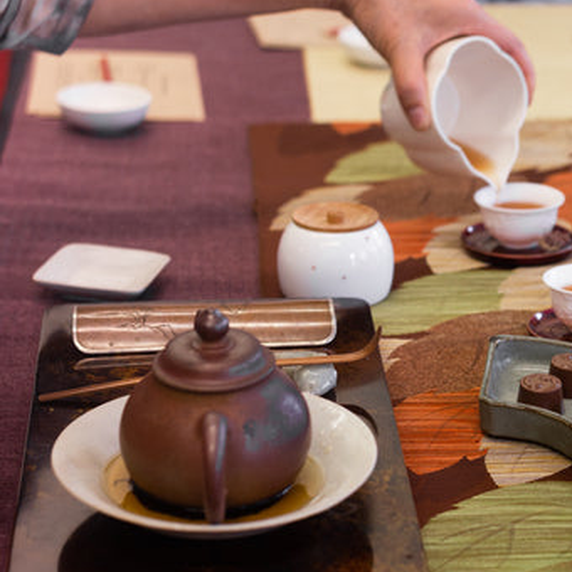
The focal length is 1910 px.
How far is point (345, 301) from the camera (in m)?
1.324
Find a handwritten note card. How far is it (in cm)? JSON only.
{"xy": [127, 69], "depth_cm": 187.5}
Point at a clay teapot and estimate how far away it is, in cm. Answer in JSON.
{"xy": [214, 424], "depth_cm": 98.6}
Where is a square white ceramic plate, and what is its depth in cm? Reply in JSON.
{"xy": [101, 270], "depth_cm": 138.3}
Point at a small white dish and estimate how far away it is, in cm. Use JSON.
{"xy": [317, 475], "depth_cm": 107.3}
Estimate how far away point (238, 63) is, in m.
1.946
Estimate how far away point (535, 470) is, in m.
1.152
